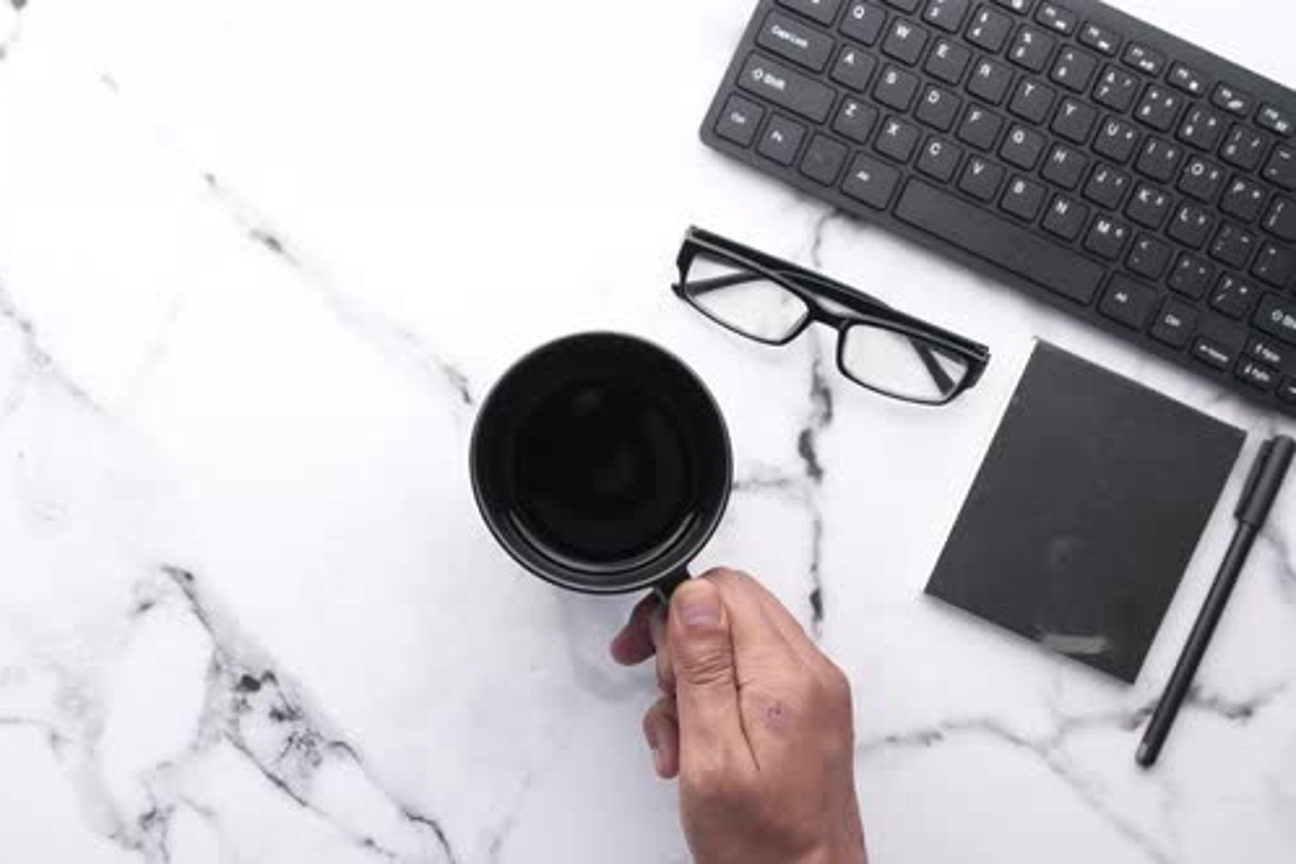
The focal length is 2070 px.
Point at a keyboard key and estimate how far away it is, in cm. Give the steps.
Location: (1000, 243)
Edge pixels: (901, 196), (1096, 287)
Size in the image = √((1096 - 901)² + (287 - 196)²) = 215 px
Real size ≈ 8.5 cm
Depth = focal length × real size / size in the image = 2070 × 8.5 / 215 = 81.8 cm
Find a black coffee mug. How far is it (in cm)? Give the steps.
Location: (602, 464)
Edge pixels: (519, 363), (688, 576)
Size in the image = √((688 - 519)² + (576 - 363)²) = 272 px
Real size ≈ 10.2 cm
Depth = focal length × real size / size in the image = 2070 × 10.2 / 272 = 77.6 cm
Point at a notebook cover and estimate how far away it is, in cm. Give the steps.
Location: (1086, 513)
Edge pixels: (1029, 638), (1143, 386)
Size in the image = √((1143 - 1029)² + (638 - 386)²) = 277 px
Real size ≈ 11.1 cm
Depth = focal length × real size / size in the image = 2070 × 11.1 / 277 = 82.9 cm
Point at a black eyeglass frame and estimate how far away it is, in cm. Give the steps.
Location: (826, 316)
Edge pixels: (680, 253), (982, 373)
Size in the image = √((982 - 680)² + (373 - 253)²) = 325 px
Real size ≈ 12.8 cm
Depth = focal length × real size / size in the image = 2070 × 12.8 / 325 = 81.5 cm
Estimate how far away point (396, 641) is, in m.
0.831
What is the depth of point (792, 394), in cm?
83.4
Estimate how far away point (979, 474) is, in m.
0.830
